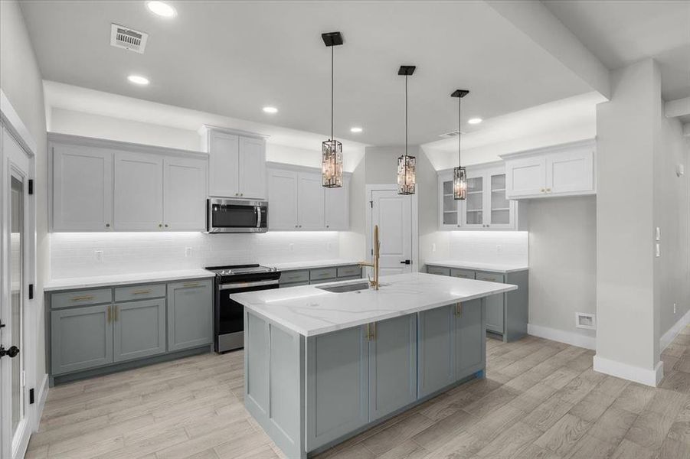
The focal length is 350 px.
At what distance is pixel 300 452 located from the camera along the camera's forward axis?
2.21 metres

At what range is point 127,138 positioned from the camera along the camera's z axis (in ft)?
14.4

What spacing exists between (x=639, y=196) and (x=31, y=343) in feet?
17.3

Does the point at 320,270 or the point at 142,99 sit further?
the point at 320,270

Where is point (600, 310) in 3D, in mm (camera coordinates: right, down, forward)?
(2644, 835, 3650)

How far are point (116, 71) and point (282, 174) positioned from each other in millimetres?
2612

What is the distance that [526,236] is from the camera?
16.8ft

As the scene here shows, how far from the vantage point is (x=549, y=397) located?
10.2 feet

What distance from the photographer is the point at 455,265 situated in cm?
530

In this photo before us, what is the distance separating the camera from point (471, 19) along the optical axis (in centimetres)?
221

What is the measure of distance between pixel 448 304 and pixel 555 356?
7.22ft

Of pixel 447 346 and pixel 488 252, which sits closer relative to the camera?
pixel 447 346

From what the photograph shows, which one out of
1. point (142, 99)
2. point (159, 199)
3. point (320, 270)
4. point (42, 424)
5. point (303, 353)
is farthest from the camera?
point (320, 270)

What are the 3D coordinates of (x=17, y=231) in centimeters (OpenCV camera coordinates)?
(-209, 1, 225)

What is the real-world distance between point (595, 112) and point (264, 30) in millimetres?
3901

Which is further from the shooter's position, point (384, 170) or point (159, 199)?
point (384, 170)

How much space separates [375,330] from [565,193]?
313cm

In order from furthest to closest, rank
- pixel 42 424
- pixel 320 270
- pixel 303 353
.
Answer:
pixel 320 270, pixel 42 424, pixel 303 353

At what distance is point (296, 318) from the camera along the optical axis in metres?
2.15

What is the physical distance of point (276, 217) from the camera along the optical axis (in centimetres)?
525

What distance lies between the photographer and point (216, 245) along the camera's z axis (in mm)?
4949

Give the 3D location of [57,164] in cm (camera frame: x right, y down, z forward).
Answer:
(-295, -67, 362)

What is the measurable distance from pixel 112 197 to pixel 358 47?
10.4ft
